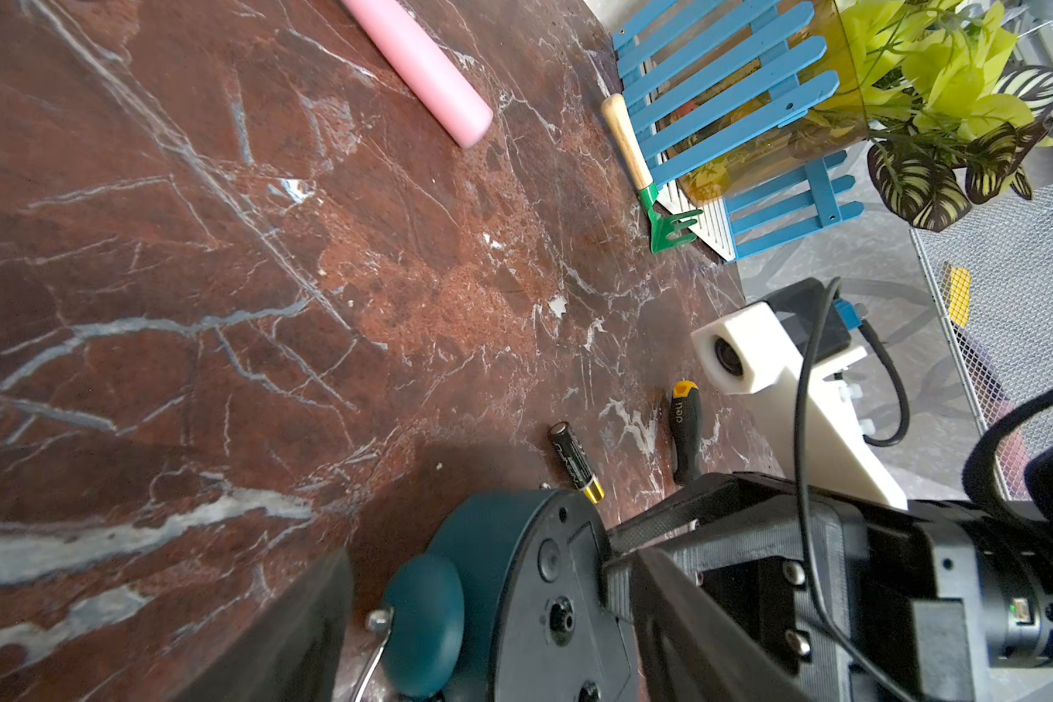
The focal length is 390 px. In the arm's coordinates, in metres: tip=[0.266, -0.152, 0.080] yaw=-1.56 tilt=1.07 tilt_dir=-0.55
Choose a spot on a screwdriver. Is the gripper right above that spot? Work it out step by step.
Screwdriver: at (684, 415)
Going straight down, the gripper lands at: (353, 552)
Gap right in the image ≈ 0.286 m
Gap up in the image ≈ 0.085 m
Image right, in the arm's axes = (cos(yaw), sin(yaw)) = (cos(-1.56), sin(-1.56)) = (0.011, -1.000)
Image up, in the arm's axes = (-sin(yaw), cos(yaw)) = (1.000, 0.011)
Move = gap right * image right + gap up * image up = 0.286 * (0.011, -1.000) + 0.085 * (1.000, 0.011) = (0.088, -0.285) m
Target = tip + move = (0.266, -0.152) + (0.088, -0.285) = (0.354, -0.437) m
Distance to move = sqrt(0.088^2 + (-0.285)^2) = 0.298 m
Lined up (within 0.02 m)? 0.298 >= 0.02, so no
